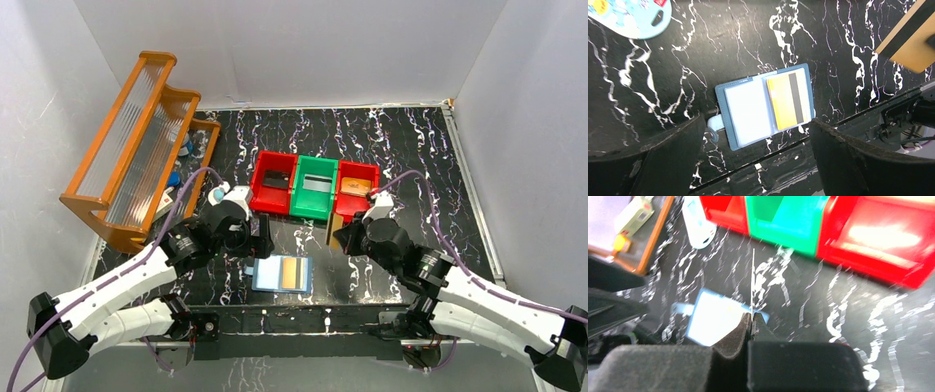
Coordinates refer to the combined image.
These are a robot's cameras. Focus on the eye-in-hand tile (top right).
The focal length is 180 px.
Which way should I jog the tool to line it up with the tan striped card @ (911, 49), left or right?
Answer:
right
How far must the jaws travel forward to reach the level of the tan striped card @ (911, 49) (inches)? Number only.
Answer:
3.0
tool tip to the yellow-orange card @ (783, 102), distance please
Use inches. Number only.
Answer:
5.6
How far does the hand have to reach forward to get level with the card holder @ (741, 108) (inches)? Number only.
Answer:
2.8
In this wrist-cam shot, is the card holder @ (741, 108) right of the fingers? Reply YES or NO.
Answer:
NO
